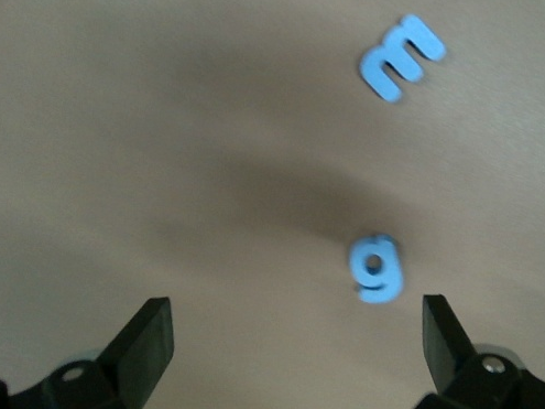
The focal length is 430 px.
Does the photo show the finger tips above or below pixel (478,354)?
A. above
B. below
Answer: A. above
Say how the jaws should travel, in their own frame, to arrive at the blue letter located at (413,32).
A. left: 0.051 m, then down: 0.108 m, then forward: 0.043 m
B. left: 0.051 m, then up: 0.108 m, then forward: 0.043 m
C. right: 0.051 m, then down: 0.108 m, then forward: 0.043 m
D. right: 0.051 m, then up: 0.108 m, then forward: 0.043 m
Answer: D. right: 0.051 m, then up: 0.108 m, then forward: 0.043 m
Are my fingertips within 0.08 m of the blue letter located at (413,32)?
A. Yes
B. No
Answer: B. No
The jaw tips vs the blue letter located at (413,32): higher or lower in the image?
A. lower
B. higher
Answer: A. lower
